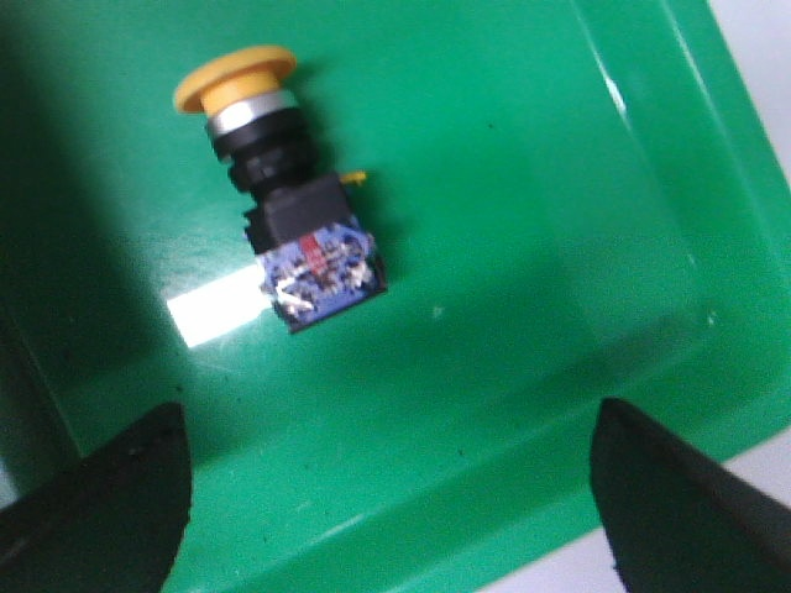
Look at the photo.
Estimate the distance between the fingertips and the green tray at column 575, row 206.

5.3 in away.

